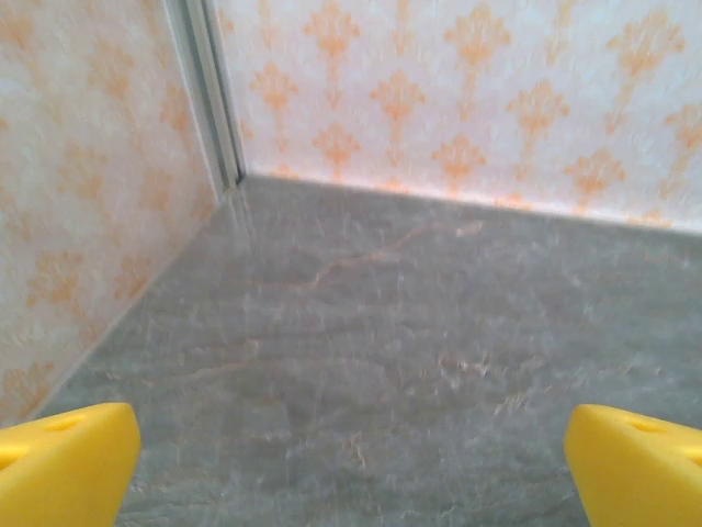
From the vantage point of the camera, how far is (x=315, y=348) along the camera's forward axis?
1.108 feet

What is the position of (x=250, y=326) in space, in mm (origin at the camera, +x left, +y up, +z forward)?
(78, -51, 356)

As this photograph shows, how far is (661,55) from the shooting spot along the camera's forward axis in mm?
371

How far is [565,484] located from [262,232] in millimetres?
338

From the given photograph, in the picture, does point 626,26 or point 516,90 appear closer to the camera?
point 626,26

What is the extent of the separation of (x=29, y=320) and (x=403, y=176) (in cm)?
39.5

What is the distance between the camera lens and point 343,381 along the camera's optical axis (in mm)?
314

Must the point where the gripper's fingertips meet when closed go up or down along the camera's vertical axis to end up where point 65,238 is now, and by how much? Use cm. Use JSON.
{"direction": "up", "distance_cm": 5.6}

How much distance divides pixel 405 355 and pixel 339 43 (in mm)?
322

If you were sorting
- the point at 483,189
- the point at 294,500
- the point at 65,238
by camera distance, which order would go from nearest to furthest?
1. the point at 294,500
2. the point at 65,238
3. the point at 483,189

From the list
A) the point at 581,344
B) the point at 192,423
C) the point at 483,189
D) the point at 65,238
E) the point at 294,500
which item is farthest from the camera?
the point at 483,189

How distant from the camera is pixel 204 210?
1.814 ft

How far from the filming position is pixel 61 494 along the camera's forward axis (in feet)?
0.233

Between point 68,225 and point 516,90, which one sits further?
point 516,90

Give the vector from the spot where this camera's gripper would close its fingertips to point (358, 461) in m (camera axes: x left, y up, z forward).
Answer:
(-0.007, -0.089, 0.177)

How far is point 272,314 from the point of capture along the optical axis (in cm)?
36.6

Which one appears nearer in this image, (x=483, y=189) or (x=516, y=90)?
(x=516, y=90)

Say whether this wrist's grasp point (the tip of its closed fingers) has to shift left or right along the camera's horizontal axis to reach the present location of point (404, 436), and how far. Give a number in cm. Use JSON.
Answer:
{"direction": "right", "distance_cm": 3.7}

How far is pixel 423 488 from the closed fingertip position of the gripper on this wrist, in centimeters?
19.7

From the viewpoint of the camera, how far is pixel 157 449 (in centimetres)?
28.0

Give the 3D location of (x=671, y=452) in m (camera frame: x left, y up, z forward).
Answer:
(-0.053, -0.030, 0.069)

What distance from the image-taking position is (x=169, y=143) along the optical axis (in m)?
0.471

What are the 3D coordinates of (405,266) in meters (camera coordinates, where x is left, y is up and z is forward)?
(-0.056, -0.002, 0.406)

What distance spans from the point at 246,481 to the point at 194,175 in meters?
0.377

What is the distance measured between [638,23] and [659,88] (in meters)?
0.062

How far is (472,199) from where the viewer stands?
19.96 inches

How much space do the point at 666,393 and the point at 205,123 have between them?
51.3 centimetres
